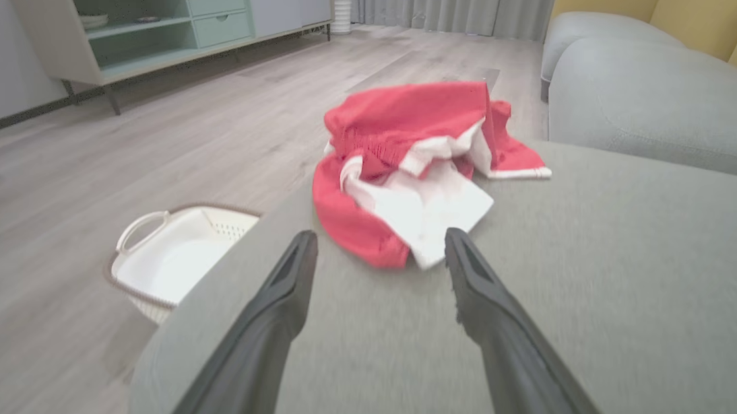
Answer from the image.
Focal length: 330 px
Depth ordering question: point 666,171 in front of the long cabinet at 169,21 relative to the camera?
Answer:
yes
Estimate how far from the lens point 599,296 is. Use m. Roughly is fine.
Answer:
0.23
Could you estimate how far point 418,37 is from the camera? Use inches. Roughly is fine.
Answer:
128
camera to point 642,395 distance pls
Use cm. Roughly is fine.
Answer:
18
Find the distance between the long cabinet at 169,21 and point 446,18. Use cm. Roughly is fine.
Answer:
284
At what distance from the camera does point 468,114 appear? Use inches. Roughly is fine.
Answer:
13
